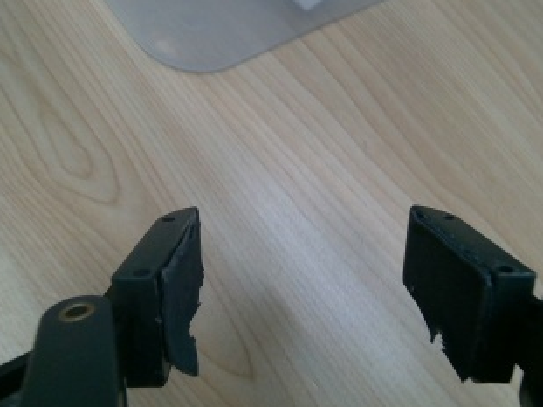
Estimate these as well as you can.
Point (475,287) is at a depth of 0.070 m.
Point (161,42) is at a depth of 0.163 m.
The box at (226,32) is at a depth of 0.175 m.
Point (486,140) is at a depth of 0.196 m.
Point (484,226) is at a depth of 0.177 m.
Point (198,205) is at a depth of 0.144 m.
